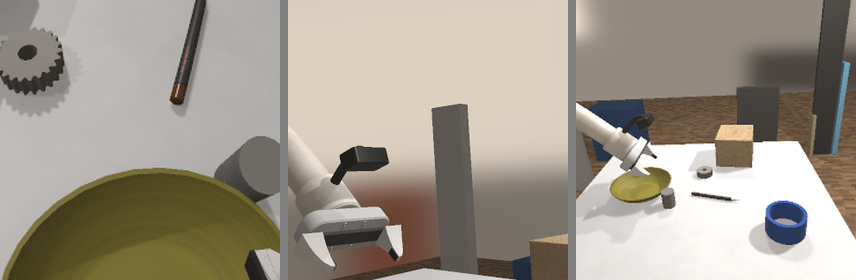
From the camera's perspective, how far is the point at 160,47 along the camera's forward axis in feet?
0.82

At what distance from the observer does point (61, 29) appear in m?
0.25

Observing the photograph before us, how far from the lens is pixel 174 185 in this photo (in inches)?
6.94

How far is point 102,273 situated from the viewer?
17.7 cm

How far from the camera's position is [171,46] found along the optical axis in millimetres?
251

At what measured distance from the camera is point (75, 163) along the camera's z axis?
20.5cm
